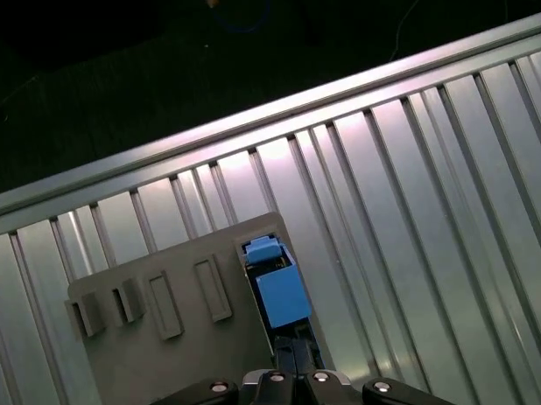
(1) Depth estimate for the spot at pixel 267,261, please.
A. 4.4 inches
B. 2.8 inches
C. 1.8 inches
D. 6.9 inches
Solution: D. 6.9 inches
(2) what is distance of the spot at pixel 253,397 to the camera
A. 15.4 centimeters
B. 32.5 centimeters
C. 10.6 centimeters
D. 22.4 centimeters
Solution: C. 10.6 centimeters
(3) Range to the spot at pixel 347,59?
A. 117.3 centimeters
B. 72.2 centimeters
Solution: A. 117.3 centimeters
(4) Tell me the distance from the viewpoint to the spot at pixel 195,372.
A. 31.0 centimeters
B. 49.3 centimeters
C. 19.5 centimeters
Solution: A. 31.0 centimeters
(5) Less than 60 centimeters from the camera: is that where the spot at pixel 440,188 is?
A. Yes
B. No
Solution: A. Yes
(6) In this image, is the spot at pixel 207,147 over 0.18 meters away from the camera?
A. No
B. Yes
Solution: B. Yes
